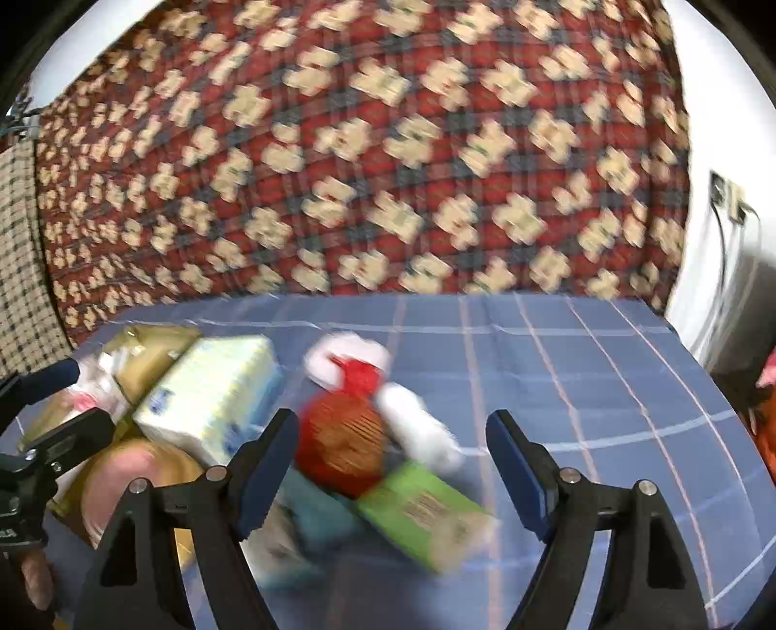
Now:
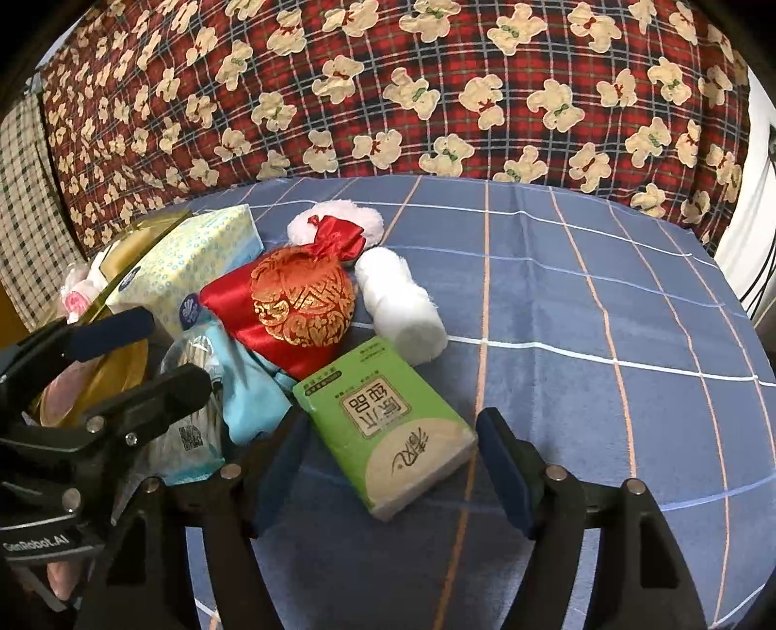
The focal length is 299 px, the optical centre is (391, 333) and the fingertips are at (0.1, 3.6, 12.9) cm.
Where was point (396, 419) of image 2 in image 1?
[442, 516]
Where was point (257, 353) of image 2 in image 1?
[321, 481]
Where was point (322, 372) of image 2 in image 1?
[379, 492]
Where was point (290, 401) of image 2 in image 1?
[353, 514]
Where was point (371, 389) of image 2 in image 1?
[419, 500]
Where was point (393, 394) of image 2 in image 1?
[435, 501]
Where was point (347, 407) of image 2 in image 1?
[405, 514]
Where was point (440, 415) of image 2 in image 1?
[471, 509]
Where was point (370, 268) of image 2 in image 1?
[394, 406]
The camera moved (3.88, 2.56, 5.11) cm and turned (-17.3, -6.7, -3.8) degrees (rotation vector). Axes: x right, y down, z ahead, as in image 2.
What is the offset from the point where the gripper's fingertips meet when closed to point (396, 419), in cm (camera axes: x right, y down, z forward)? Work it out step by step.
In image 1: (442, 516)
Lens distortion: too large to triangulate
Depth ≈ 11.1 cm
Right of the camera = (x - centre x) * depth / focal length = (396 - 391) * 11.1 / 299 = 0.2 cm
Down from the camera = (y - centre y) * depth / focal length = (419 - 333) * 11.1 / 299 = 3.2 cm
Offset = (right, down, depth) - fingertips = (0.2, 3.2, 11.1) - (0.1, 3.6, 12.9) = (0.1, -0.4, -1.8) cm
If I closed now, would that point be between the fingertips? yes
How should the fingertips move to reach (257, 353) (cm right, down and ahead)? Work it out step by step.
In image 1: (321, 481)
Lens distortion: large, but it has little effect on this depth
With the camera's turn undone = (321, 481) rotated by (17.3, 6.7, 3.8) degrees = (356, 376)
Parallax in x = 356 - 257 = 99 px
Pixels from centre = 356 - 391 = -35 px
Depth = (focal length * move right - pixels from centre * move ahead) / parallax = (299 * 3.88 - (-35) * 5.11) / 99 = (1160.12 - (-178.85)) / 99 = 1338.97 / 99 = 13.5 cm
Right of the camera ≈ -6.5 cm
Down from the camera ≈ 0.9 cm
Offset = (right, down, depth) - fingertips = (-6.5, 0.9, 13.5) - (0.1, 3.6, 12.9) = (-6.6, -2.7, 0.6) cm
If I closed now, would that point be between the fingertips? no
